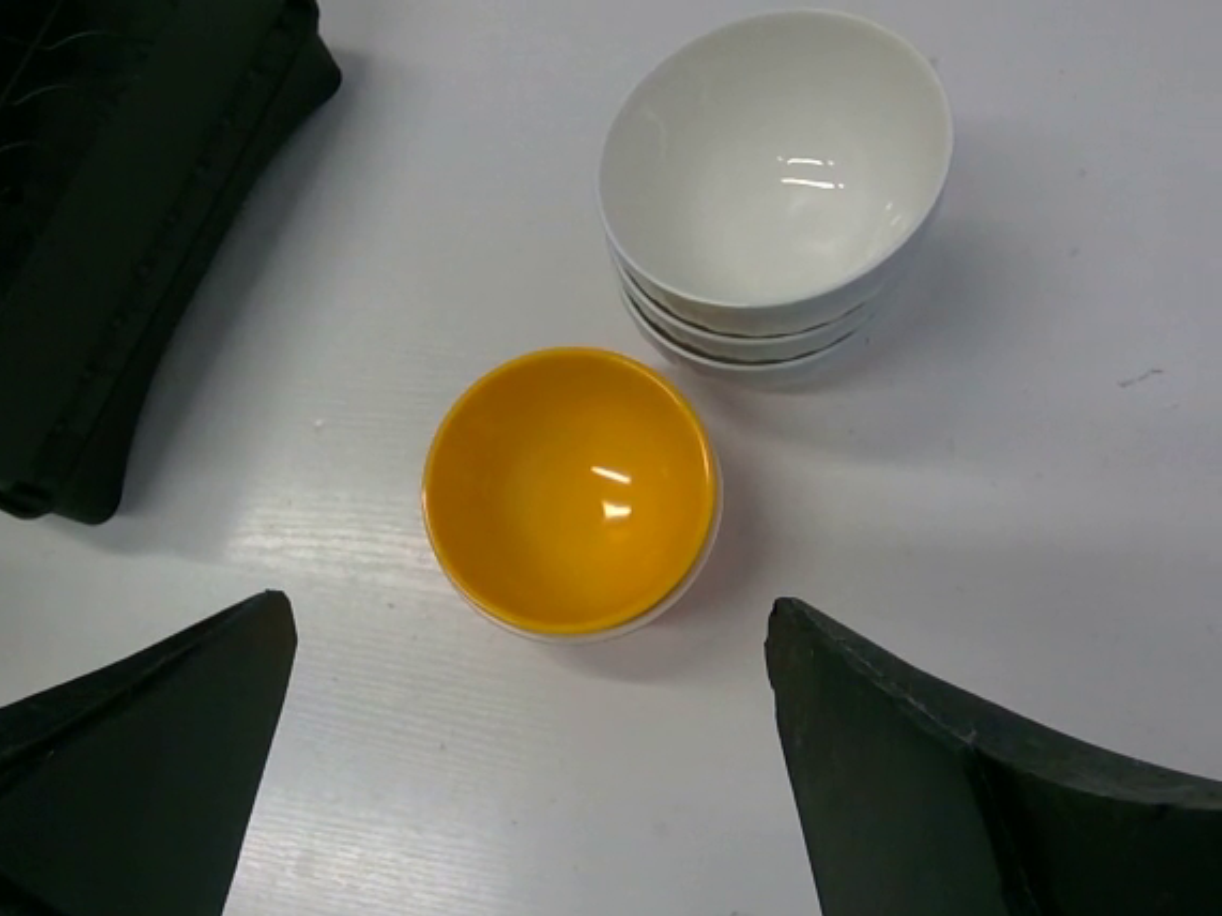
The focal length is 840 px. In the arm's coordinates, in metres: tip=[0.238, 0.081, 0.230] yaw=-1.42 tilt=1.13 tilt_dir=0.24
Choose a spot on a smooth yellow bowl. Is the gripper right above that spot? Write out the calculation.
Smooth yellow bowl: at (572, 469)
Where the gripper would land: (644, 677)
Offset right in the picture: about -0.025 m
Offset up in the picture: about 0.085 m
Picture right, in the arm's axes = (cos(yaw), sin(yaw)) = (cos(-1.42), sin(-1.42)) = (0.150, -0.989)
Picture up, in the arm's axes = (-sin(yaw), cos(yaw)) = (0.989, 0.150)
Move = offset right * picture right + offset up * picture up = -0.025 * (0.150, -0.989) + 0.085 * (0.989, 0.150) = (0.080, 0.037) m
New position = tip + move = (0.238, 0.081) + (0.080, 0.037) = (0.318, 0.118) m
Distance to move = sqrt(0.080^2 + 0.037^2) = 0.088 m
Lined up (within 0.02 m)? 0.088 >= 0.02, so no
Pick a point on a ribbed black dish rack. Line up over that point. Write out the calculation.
Ribbed black dish rack: at (155, 101)
Where the gripper would land: (644, 677)
Offset right in the picture: about -0.197 m
Offset up in the picture: about 0.242 m
Picture right, in the arm's axes = (cos(yaw), sin(yaw)) = (cos(-1.42), sin(-1.42)) = (0.150, -0.989)
Picture up, in the arm's axes = (-sin(yaw), cos(yaw)) = (0.989, 0.150)
Move = offset right * picture right + offset up * picture up = -0.197 * (0.150, -0.989) + 0.242 * (0.989, 0.150) = (0.210, 0.231) m
New position = tip + move = (0.238, 0.081) + (0.210, 0.231) = (0.448, 0.312) m
Distance to move = sqrt(0.210^2 + 0.231^2) = 0.312 m
Already lined up (within 0.02 m)? 0.312 >= 0.02, so no
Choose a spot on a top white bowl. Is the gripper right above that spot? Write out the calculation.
Top white bowl: at (777, 159)
Where the gripper would land: (644, 677)
Offset right in the picture: about 0.064 m
Offset up in the picture: about 0.190 m
Picture right, in the arm's axes = (cos(yaw), sin(yaw)) = (cos(-1.42), sin(-1.42)) = (0.150, -0.989)
Picture up, in the arm's axes = (-sin(yaw), cos(yaw)) = (0.989, 0.150)
Move = offset right * picture right + offset up * picture up = 0.064 * (0.150, -0.989) + 0.190 * (0.989, 0.150) = (0.198, -0.035) m
New position = tip + move = (0.238, 0.081) + (0.198, -0.035) = (0.436, 0.046) m
Distance to move = sqrt(0.198^2 + (-0.035)^2) = 0.201 m
Lined up (within 0.02 m)? 0.201 >= 0.02, so no
